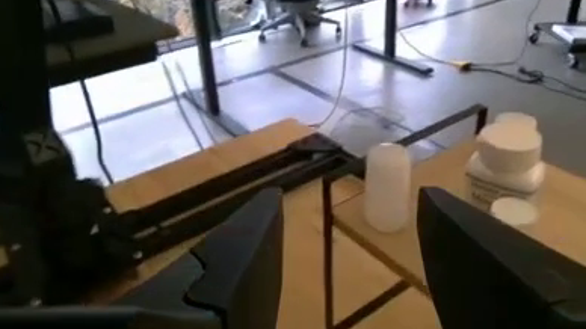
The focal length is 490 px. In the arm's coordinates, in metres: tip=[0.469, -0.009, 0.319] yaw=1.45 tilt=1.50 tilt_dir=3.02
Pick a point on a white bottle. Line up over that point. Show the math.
White bottle: pixel (387, 159)
Going straight down, the gripper lands: below the image
Gap right in the image ≈ 0.037 m
Gap up in the image ≈ 0.220 m
Image right, in the arm's axes = (cos(yaw), sin(yaw)) = (cos(1.45), sin(1.45)) = (0.121, 0.993)
Image up, in the arm's axes = (-sin(yaw), cos(yaw)) = (-0.993, 0.121)
Move = gap right · image right + gap up · image up = 0.037 · (0.121, 0.993) + 0.220 · (-0.993, 0.121) = (-0.214, 0.063) m
Target = tip + move = (0.469, -0.009) + (-0.214, 0.063) = (0.255, 0.054) m
Length of the move = √((-0.214)² + 0.063²) = 0.223 m
Lined up before moving (within 0.02 m)? 0.223 ≥ 0.02, so no
